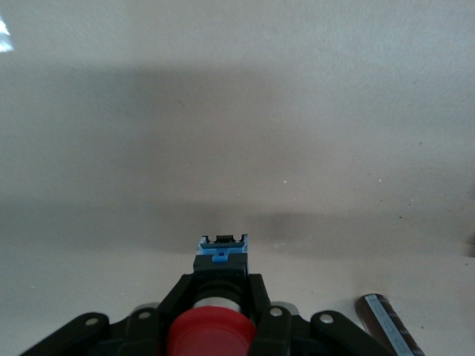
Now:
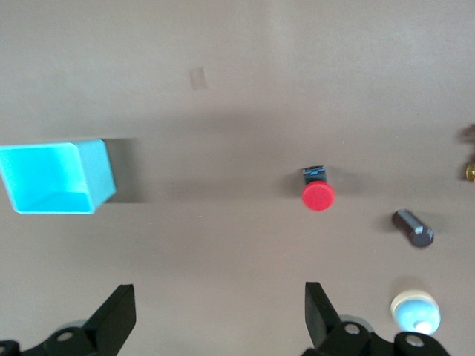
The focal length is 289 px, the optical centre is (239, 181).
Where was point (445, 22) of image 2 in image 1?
out of view
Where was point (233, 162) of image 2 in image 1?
[84, 203]
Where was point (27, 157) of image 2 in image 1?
out of view
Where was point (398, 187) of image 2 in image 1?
[368, 261]
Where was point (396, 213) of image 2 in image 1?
[363, 299]
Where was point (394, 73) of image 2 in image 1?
[387, 65]
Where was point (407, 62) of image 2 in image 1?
[414, 45]
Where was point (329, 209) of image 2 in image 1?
hidden
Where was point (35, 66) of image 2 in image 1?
out of view
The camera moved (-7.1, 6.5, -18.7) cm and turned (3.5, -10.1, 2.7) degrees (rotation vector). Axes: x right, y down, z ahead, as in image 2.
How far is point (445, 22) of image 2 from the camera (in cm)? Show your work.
In image 1: out of view, so can't triangulate
Estimated depth ~ 32.5 cm
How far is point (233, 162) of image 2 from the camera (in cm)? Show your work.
In image 1: (84, 203)
Lens distortion: small
Corrected for the turn = (84, 203) rotated by (-3.5, 10.1, -2.7) degrees = (145, 224)
Shift in x = 145 - 233 = -88 px
Pixels from centre = 145 - 239 = -94 px
Depth = (focal length * move right - pixels from centre * move ahead) / shift = (289 * (-7.1) - (-94) * (-18.7)) / (-88) = (-2051.9 - 1757.8) / (-88) = -3809.7 / (-88) = 43.3 cm
